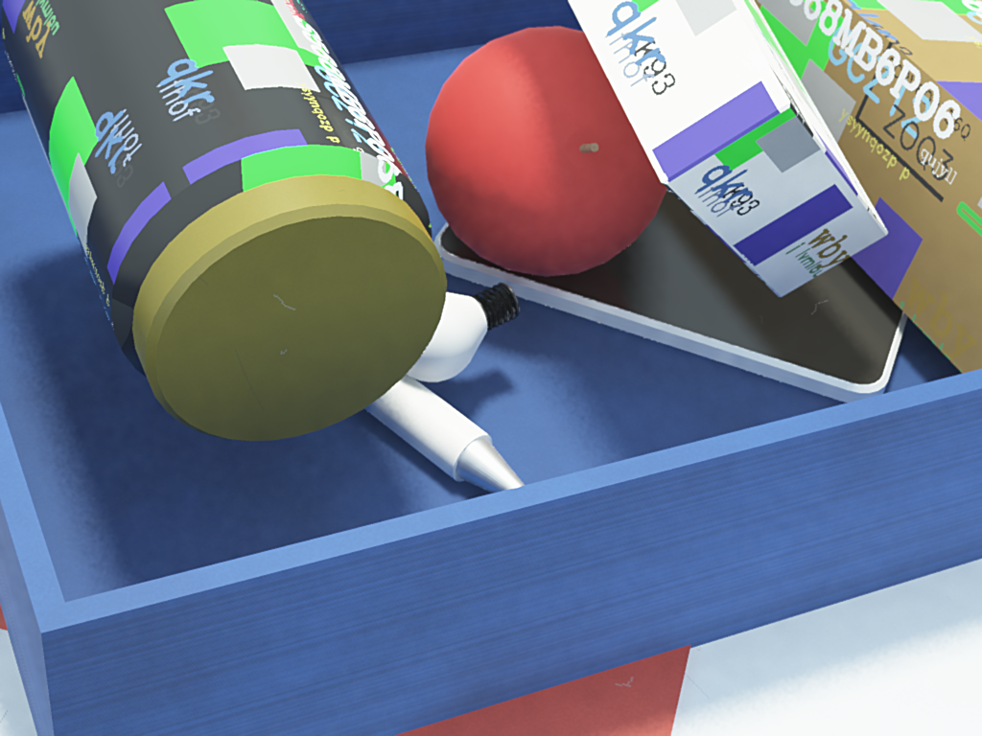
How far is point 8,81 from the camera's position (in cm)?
57.5

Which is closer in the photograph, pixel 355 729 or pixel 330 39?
pixel 355 729

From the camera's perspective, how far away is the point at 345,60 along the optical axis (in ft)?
2.064

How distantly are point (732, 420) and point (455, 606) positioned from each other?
0.152m

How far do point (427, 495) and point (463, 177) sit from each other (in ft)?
0.319

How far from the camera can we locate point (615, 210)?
49.0 centimetres

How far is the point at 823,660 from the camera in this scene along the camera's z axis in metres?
0.437

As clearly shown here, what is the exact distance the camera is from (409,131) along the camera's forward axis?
600 mm

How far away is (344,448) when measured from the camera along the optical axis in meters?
0.475

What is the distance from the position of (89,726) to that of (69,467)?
4.79 inches

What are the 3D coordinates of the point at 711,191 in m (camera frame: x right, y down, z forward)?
(0.057, -0.046, 0.427)

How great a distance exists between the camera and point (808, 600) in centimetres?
44.6

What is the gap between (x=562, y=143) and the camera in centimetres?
47.9

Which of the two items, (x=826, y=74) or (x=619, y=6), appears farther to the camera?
(x=826, y=74)

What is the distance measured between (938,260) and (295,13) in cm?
21.3

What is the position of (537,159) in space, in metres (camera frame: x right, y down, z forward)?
(0.014, -0.061, 0.479)

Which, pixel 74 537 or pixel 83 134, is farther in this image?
pixel 74 537

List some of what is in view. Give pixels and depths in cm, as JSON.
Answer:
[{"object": "jar", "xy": [231, 206], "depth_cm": 37.2}]
